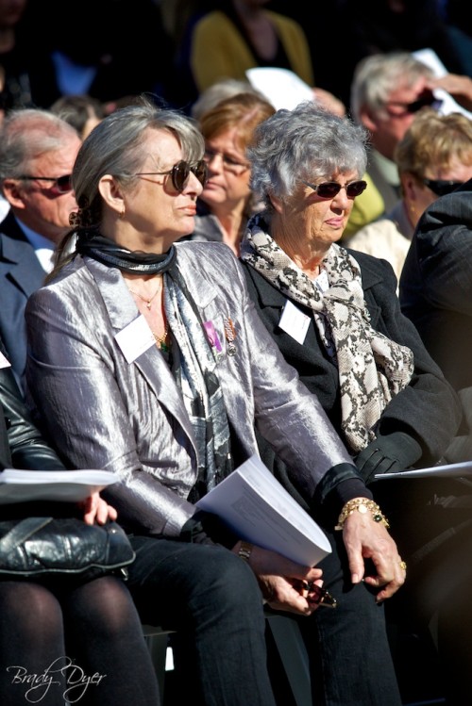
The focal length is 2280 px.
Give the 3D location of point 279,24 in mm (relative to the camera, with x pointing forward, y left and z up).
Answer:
(15828, -305, 2290)

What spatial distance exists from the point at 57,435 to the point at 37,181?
363cm

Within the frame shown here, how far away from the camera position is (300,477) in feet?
24.4

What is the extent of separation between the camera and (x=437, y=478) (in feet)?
25.1

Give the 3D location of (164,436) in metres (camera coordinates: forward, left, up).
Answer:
(6.95, 0.22, -0.26)

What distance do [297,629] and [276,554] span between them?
25.4 inches

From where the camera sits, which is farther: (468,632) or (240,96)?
(240,96)

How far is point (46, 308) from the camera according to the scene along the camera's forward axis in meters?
6.87

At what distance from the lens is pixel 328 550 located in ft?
20.4

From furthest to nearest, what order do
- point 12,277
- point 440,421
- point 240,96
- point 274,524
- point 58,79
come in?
point 58,79 → point 240,96 → point 12,277 → point 440,421 → point 274,524

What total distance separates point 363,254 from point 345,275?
0.50 m

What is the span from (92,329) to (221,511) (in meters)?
0.75

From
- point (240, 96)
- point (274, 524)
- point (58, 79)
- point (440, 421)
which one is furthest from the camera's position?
point (58, 79)

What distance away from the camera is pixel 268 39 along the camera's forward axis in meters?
15.5

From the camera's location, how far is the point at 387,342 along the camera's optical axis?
816 centimetres

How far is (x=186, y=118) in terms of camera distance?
7574 mm

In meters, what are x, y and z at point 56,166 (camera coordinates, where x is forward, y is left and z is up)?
(10.28, 0.81, 0.84)

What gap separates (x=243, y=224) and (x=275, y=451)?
3.93 metres

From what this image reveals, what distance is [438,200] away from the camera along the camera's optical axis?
8.73 metres

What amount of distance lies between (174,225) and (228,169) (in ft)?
12.4

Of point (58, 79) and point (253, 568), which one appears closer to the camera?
point (253, 568)

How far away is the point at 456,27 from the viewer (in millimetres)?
18453
